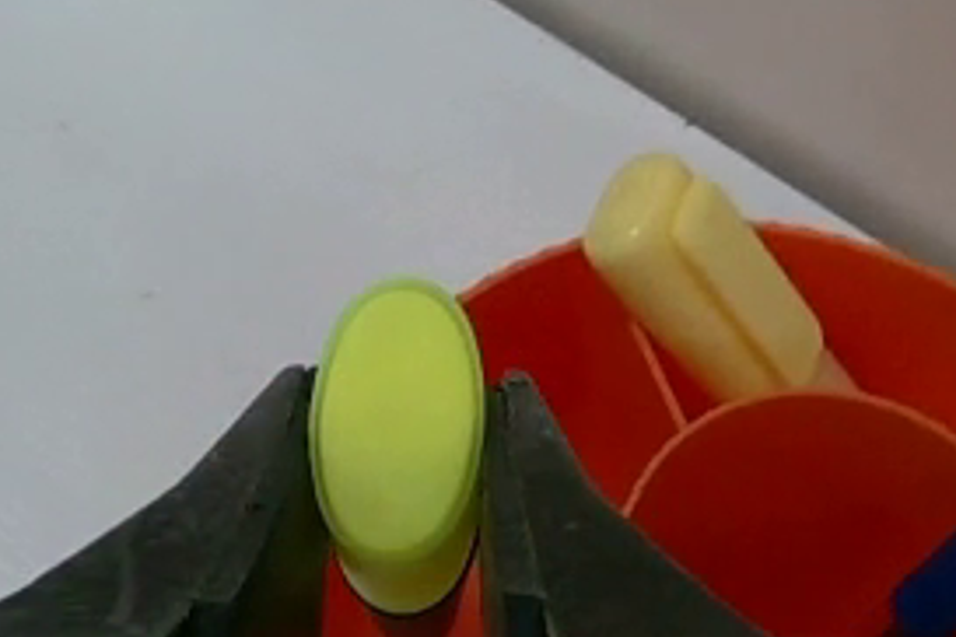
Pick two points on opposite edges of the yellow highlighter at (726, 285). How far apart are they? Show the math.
Actual span ≈ 2.2 cm
Opposite edges: (658, 339), (768, 252)
Span in the image = √((768 - 658)² + (339 - 252)²) = 140 px
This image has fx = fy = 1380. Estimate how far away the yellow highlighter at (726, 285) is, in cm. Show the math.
Depth = focal length × actual span / span in the image = 1380 × 2.2 / 140 = 21.7 cm
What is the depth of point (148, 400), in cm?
30.7
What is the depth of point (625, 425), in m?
0.217
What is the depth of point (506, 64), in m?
0.368
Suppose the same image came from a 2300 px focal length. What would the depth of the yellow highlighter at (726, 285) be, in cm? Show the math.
Depth = focal length × actual span / span in the image = 2300 × 2.2 / 140 = 36.1 cm
